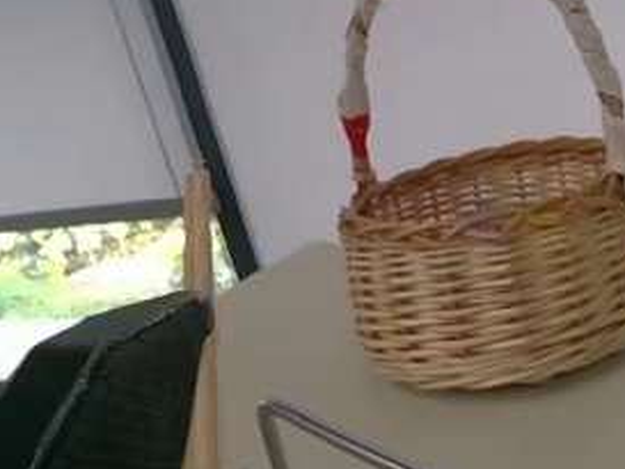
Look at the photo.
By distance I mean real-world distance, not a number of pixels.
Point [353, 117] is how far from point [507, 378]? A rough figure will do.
approx. 8 inches

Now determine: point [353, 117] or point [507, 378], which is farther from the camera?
point [353, 117]

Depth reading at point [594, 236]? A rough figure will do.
approx. 19 inches

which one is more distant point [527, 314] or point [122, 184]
point [122, 184]

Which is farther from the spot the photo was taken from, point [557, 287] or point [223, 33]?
point [223, 33]

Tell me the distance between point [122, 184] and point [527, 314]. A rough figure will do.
approx. 36 inches

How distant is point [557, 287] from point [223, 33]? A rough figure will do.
approx. 29 inches

